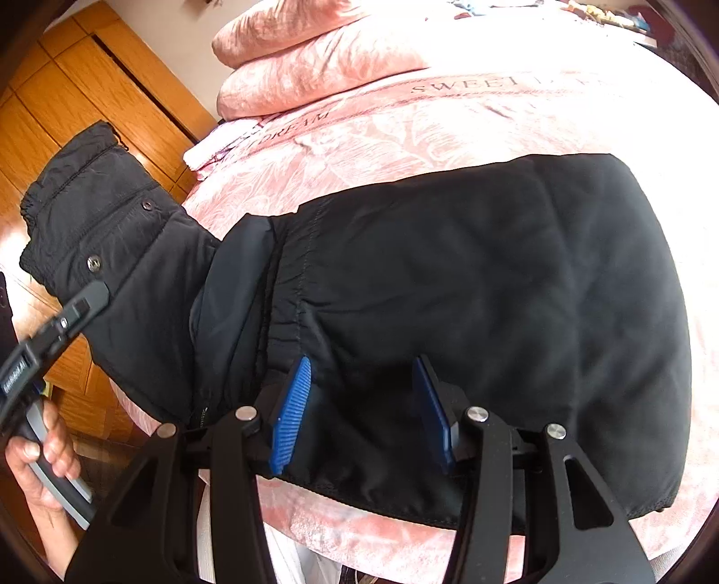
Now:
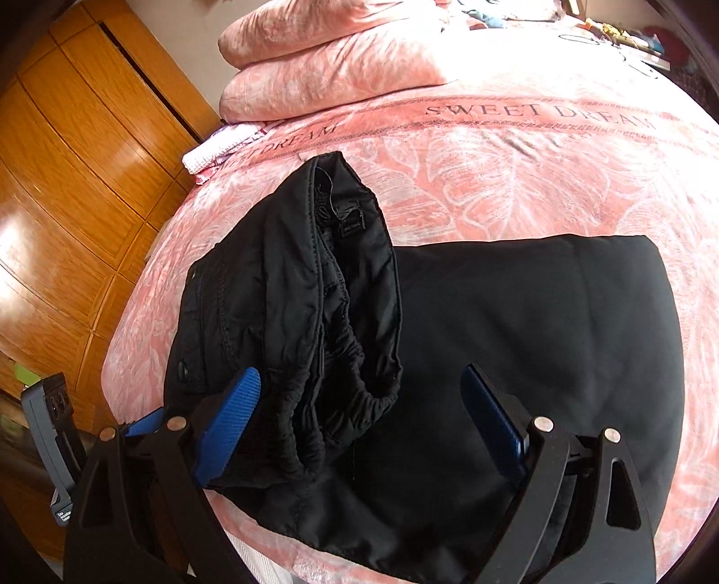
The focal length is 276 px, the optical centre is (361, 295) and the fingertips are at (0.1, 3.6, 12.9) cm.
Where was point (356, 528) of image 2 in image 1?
[346, 453]
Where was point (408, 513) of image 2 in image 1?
[397, 431]
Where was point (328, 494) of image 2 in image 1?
[318, 420]
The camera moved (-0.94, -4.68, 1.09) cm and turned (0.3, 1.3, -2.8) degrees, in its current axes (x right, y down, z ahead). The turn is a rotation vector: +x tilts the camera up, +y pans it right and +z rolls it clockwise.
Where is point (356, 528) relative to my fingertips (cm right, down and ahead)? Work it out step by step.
In image 1: (346, 453)
Lens distortion: too large to triangulate
Depth ≈ 12.4 cm
Right of the camera ≈ -0.3 cm
Down from the camera ≈ 14.3 cm
From the fingertips = (right, down, depth) - fingertips = (-0.3, 14.3, 12.4) - (0.1, 3.6, 12.9) = (-0.4, 10.7, -0.5) cm
Between the fingers? no
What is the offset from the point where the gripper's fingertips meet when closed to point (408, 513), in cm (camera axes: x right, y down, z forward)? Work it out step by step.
In image 1: (397, 431)
Lens distortion: too large to triangulate
Depth ≈ 12.1 cm
Right of the camera ≈ 2.7 cm
Down from the camera ≈ 12.6 cm
From the fingertips = (right, down, depth) - fingertips = (2.7, 12.6, 12.1) - (0.1, 3.6, 12.9) = (2.6, 9.0, -0.8) cm
Between the fingers? no
